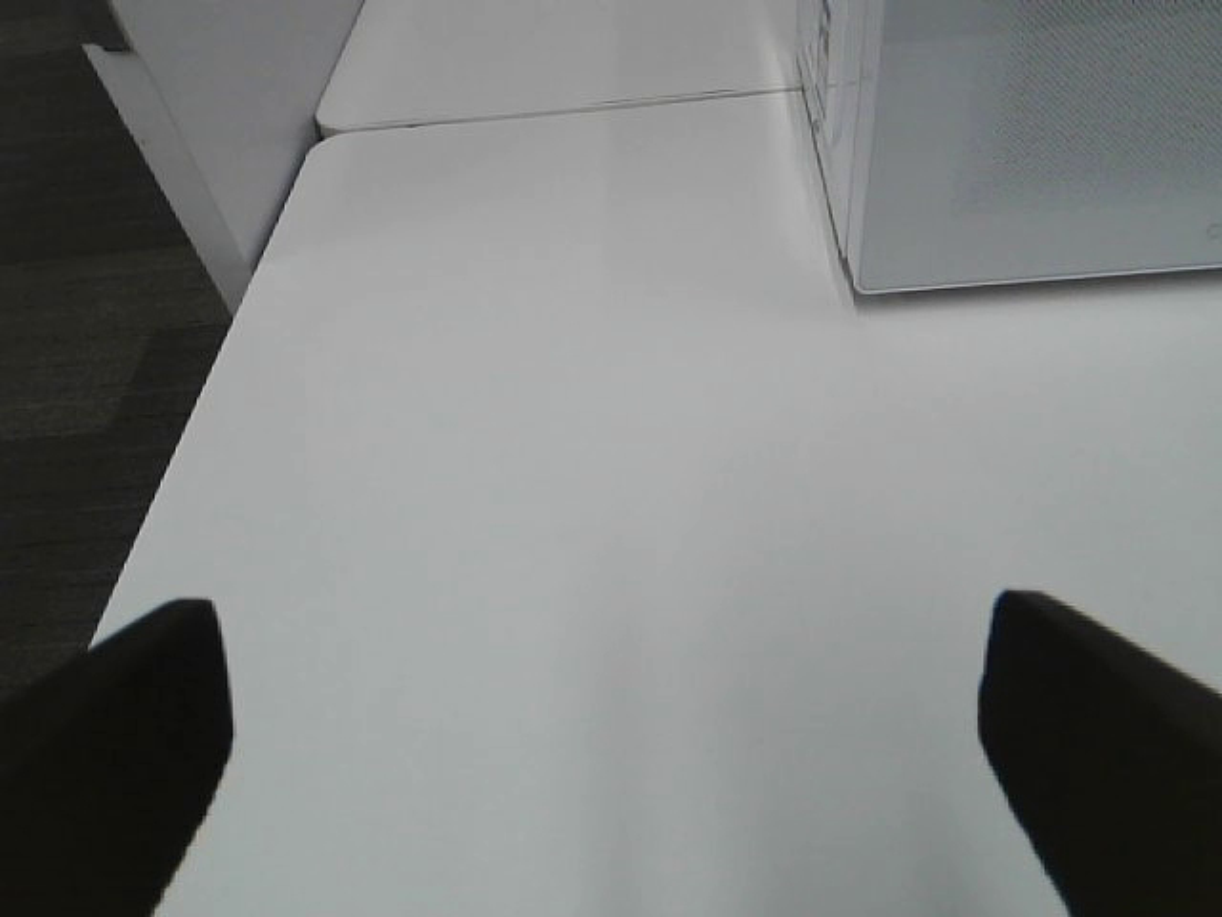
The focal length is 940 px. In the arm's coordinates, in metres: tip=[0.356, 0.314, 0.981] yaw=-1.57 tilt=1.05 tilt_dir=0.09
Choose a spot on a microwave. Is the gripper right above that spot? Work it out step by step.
Microwave: at (1007, 142)
Where the gripper would land: below the image
Gap right in the image ≈ 0.164 m
Gap up in the image ≈ 0.322 m
Image right, in the arm's axes = (cos(yaw), sin(yaw)) = (cos(-1.57), sin(-1.57)) = (0.001, -1.000)
Image up, in the arm's axes = (-sin(yaw), cos(yaw)) = (1.000, 0.001)
Move = gap right × image right + gap up × image up = 0.164 × (0.001, -1.000) + 0.322 × (1.000, 0.001) = (0.322, -0.164) m
New position = tip + move = (0.356, 0.314) + (0.322, -0.164) = (0.678, 0.150) m
Distance to move = √(0.322² + (-0.164)²) = 0.361 m
Lined up (within 0.02 m)? 0.361 ≥ 0.02, so no
